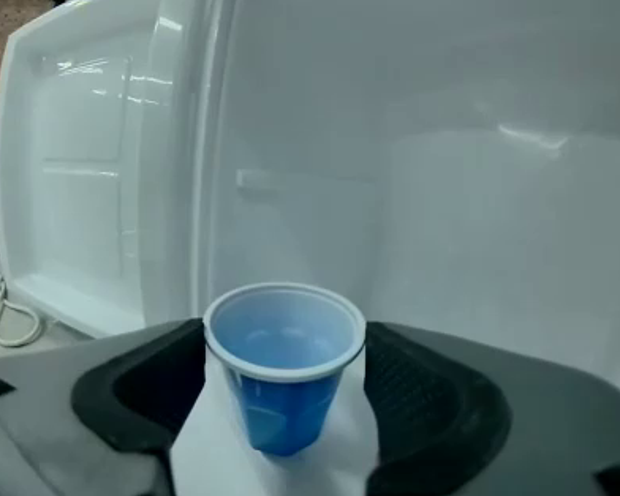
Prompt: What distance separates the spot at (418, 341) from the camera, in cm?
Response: 7.3 cm

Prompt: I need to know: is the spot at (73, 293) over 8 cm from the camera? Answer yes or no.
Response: yes

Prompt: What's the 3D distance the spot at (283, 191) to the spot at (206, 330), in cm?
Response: 10.5 cm

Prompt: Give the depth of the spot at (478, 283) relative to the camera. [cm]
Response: 16.6 cm

